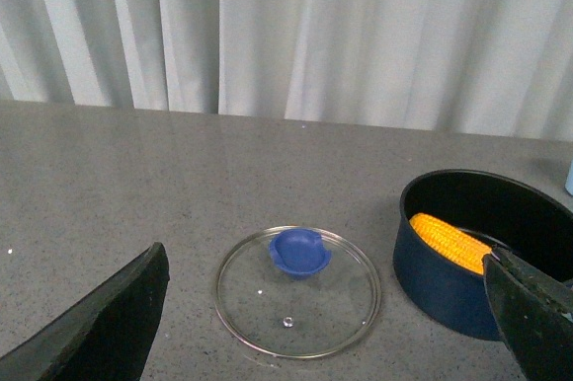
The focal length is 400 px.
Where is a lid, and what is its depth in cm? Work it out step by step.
Pixel: (287, 311)
Endpoints: (215, 284), (379, 301)
Span in pixels = √((379 - 215)² + (301 - 284)²) = 165 px
True span ≈ 16.5 cm
Distance from the camera = focal length × true span / span in pixels = 400 × 16.5 / 165 = 40.0 cm
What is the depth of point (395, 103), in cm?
70.6
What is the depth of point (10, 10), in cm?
70.0
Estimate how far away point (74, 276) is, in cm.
41.1
